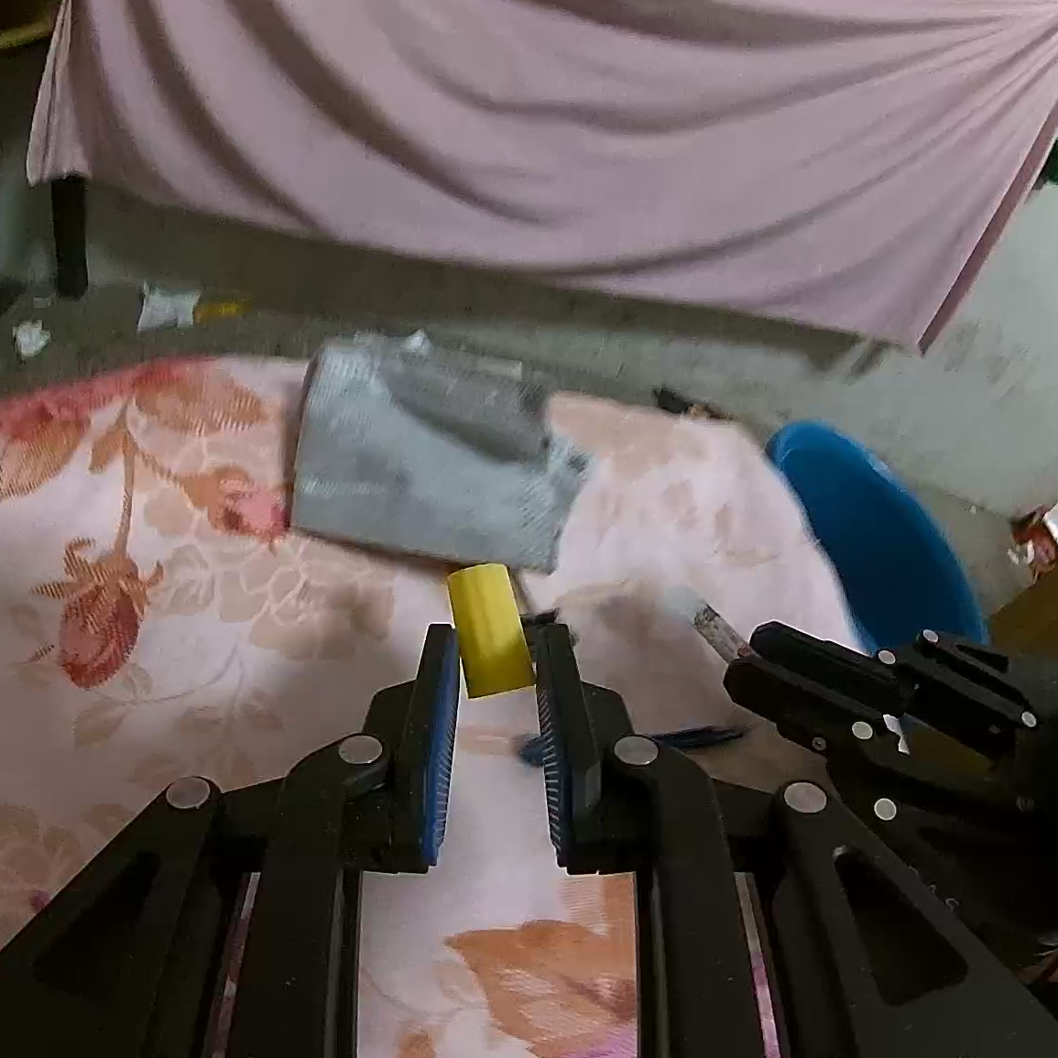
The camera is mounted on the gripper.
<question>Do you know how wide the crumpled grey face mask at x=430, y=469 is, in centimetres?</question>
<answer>6.4 centimetres</answer>
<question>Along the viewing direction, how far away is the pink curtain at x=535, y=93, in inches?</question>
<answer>26.4 inches</answer>
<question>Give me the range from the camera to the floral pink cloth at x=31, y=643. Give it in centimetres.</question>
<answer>10.8 centimetres</answer>
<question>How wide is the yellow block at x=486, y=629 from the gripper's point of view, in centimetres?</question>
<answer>1.4 centimetres</answer>
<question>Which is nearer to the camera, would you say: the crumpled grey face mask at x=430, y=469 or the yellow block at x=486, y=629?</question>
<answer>the yellow block</answer>
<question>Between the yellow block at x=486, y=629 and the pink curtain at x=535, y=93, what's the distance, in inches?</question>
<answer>32.9 inches</answer>
